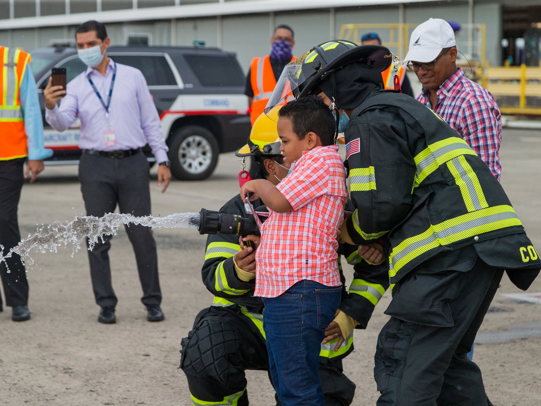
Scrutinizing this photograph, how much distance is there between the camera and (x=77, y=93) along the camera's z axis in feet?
17.6

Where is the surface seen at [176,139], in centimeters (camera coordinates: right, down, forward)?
(-149, -100, 1163)

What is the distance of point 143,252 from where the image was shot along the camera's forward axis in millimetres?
5294

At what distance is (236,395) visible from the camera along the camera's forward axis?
3049mm

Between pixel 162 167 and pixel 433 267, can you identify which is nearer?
pixel 433 267

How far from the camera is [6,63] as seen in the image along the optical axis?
17.1 ft

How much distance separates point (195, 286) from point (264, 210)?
10.3 ft

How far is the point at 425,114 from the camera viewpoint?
2.55 m

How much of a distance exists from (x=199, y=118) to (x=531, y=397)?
8902 mm

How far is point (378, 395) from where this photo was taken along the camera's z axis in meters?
3.84

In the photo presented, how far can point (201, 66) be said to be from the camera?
12.1 m

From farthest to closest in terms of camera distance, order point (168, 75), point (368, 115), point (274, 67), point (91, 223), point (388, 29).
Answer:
point (388, 29), point (168, 75), point (274, 67), point (91, 223), point (368, 115)

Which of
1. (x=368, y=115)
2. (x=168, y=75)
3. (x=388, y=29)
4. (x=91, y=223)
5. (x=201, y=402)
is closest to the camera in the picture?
(x=368, y=115)

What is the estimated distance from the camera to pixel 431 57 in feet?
12.4

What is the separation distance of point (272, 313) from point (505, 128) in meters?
21.2

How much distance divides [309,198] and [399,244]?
358mm

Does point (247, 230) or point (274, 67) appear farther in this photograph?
point (274, 67)

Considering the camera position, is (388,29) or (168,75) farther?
(388,29)

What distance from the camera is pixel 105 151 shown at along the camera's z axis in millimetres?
5240

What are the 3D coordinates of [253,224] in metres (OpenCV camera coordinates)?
(-0.07, 0.09, 2.87)

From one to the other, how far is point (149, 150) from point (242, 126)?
5.45 feet

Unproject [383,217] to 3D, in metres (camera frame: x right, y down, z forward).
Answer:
(0.39, 0.05, 2.51)

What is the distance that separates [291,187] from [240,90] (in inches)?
384
